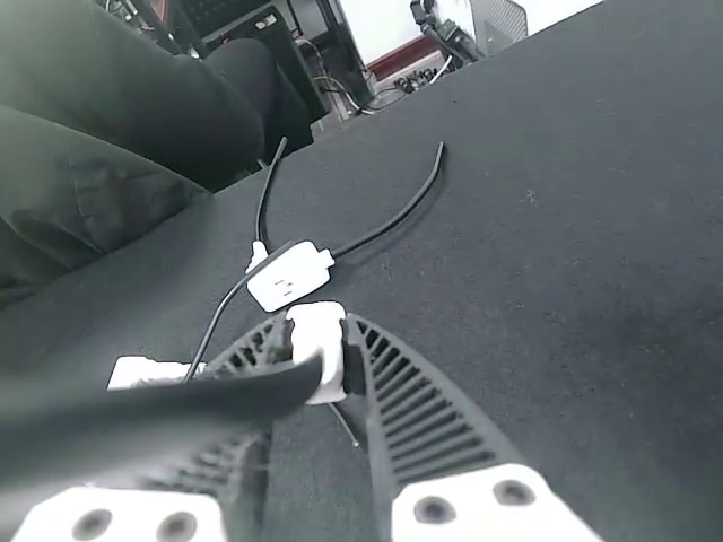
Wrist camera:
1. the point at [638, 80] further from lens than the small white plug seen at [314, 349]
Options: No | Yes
Yes
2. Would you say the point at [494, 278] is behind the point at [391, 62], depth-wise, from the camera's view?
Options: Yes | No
No
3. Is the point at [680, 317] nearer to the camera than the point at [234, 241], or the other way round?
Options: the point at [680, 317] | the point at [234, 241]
the point at [680, 317]
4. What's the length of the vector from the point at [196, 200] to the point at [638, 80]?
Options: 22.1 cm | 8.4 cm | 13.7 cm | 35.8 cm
35.8 cm
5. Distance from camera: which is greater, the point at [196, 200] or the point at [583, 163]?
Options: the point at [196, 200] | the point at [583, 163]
the point at [196, 200]
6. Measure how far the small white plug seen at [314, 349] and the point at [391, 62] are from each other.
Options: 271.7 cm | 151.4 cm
151.4 cm
